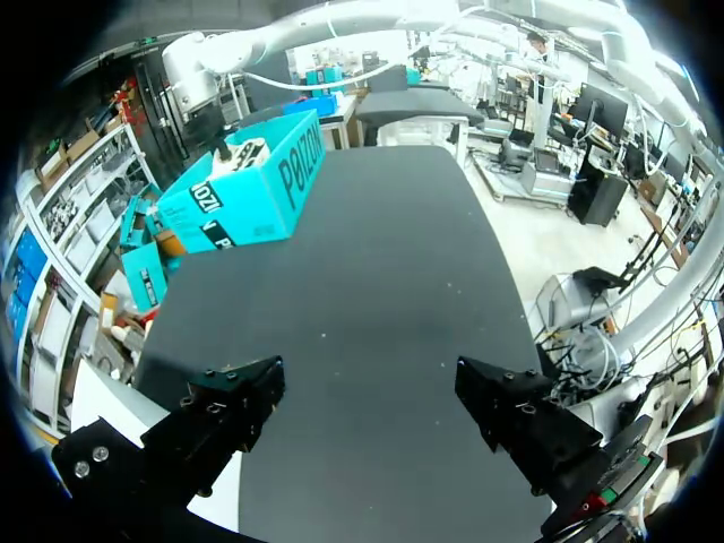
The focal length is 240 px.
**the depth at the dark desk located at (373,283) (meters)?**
0.346 m

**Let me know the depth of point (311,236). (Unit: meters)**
0.423 m

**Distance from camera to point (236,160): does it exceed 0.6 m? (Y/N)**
N

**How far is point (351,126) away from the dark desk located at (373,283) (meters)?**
1.481 m

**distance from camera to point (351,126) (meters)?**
1.376 m

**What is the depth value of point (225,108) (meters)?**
2.416 m

